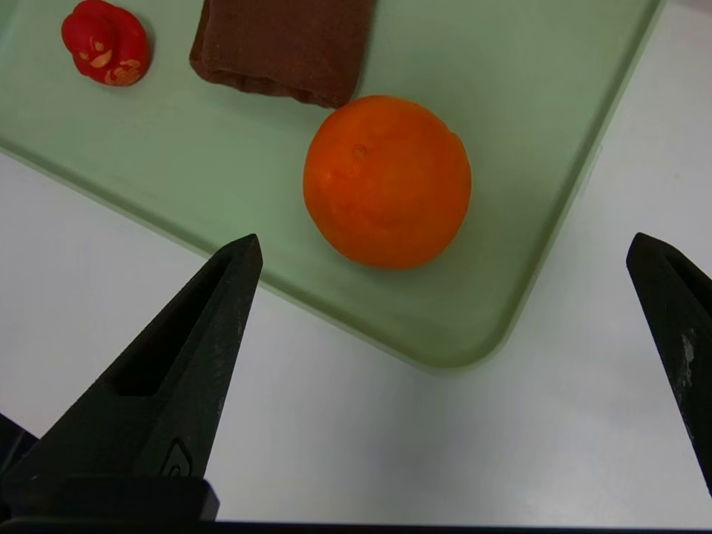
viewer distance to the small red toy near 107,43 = 28.3 centimetres
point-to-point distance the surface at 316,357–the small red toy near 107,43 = 21.1 centimetres
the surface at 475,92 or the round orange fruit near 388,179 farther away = The surface at 475,92
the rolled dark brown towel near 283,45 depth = 23.0 centimetres
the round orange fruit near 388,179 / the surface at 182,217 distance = 15.4 centimetres
